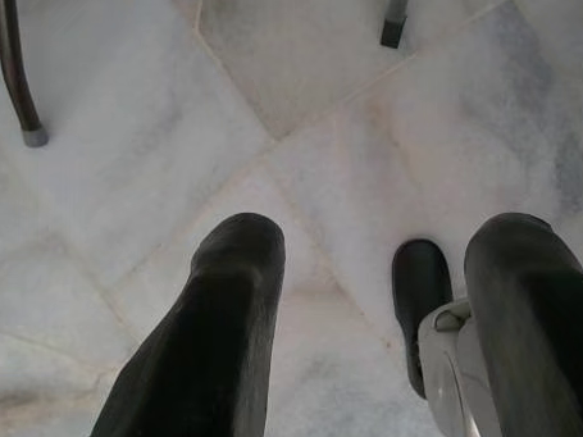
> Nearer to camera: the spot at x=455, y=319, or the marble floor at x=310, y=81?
the spot at x=455, y=319
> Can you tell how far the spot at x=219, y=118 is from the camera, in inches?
24.7 inches
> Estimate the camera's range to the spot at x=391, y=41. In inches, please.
23.4 inches
